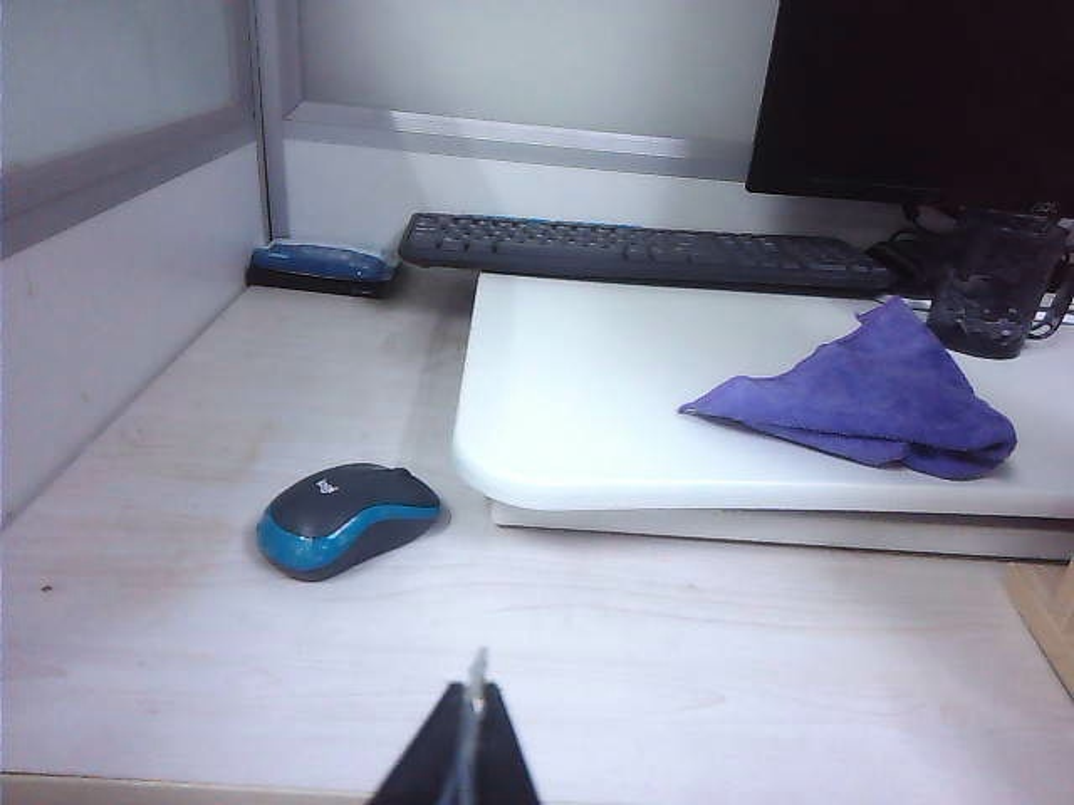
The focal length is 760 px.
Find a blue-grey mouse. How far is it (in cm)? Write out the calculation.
Pixel: (348, 512)
Edge pixels: (262, 551), (422, 481)
Span in the image = sqrt((422 - 262)**2 + (551 - 481)**2) = 175 px
Physical span ~ 8.8 cm
Distance = focal length * physical span / span in the image = 760 * 8.8 / 175 = 38.2 cm
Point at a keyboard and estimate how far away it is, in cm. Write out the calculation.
Pixel: (564, 250)
Edge pixels: (403, 239), (887, 270)
Span in the image = sqrt((887 - 403)**2 + (270 - 239)**2) = 485 px
Physical span ~ 44.2 cm
Distance = focal length * physical span / span in the image = 760 * 44.2 / 485 = 69.3 cm
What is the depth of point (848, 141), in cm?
68.4
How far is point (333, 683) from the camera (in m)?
0.321
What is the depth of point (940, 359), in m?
0.491
